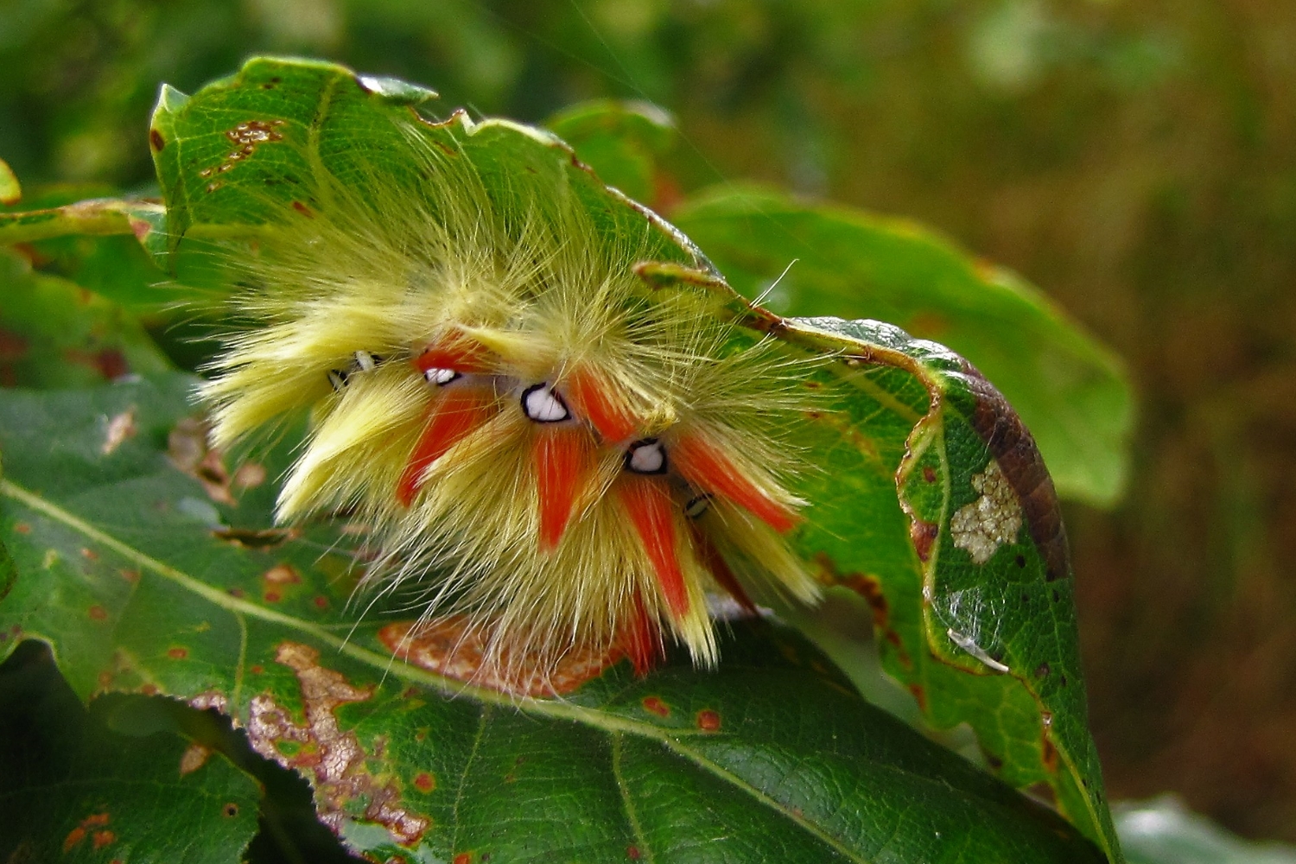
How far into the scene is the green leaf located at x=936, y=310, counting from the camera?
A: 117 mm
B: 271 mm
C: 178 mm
A
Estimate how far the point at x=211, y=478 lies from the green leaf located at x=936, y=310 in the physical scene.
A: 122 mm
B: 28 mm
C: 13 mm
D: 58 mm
D
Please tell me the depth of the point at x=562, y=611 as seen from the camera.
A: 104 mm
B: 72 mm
B
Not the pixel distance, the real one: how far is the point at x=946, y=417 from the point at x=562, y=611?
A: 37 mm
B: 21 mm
B
